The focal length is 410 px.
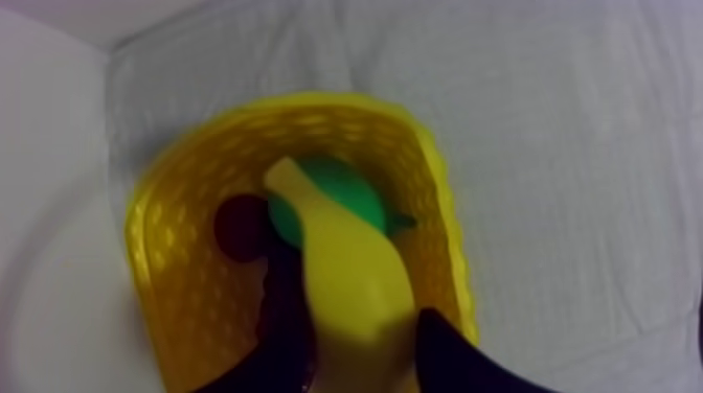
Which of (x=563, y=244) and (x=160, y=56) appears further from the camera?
(x=160, y=56)

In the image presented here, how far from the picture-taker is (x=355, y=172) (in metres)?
0.24

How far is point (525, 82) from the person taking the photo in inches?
11.36

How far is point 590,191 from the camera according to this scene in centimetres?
28.1

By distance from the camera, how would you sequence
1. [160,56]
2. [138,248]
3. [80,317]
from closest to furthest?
[138,248] → [80,317] → [160,56]

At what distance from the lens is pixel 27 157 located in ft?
0.82

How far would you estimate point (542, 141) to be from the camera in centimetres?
28.8

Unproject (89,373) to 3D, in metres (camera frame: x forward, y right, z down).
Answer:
(0.260, -0.216, 0.143)

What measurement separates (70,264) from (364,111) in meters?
0.27

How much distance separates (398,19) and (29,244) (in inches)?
13.63

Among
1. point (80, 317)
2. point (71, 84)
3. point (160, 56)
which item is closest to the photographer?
point (80, 317)

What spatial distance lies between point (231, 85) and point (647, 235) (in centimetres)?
38.2

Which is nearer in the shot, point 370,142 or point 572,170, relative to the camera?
point 370,142

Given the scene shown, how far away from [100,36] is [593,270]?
0.51m

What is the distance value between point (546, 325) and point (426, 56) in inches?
9.37

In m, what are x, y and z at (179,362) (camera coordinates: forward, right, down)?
(0.223, -0.108, 0.102)

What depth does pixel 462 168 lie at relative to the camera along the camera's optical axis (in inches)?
11.86

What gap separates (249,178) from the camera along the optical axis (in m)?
0.27

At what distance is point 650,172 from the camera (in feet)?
0.88

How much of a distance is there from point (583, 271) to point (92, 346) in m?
0.41

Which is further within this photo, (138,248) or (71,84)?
(71,84)

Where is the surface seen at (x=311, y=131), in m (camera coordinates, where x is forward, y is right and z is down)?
(0.230, -0.023, -0.040)

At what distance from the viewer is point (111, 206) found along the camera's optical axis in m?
0.34
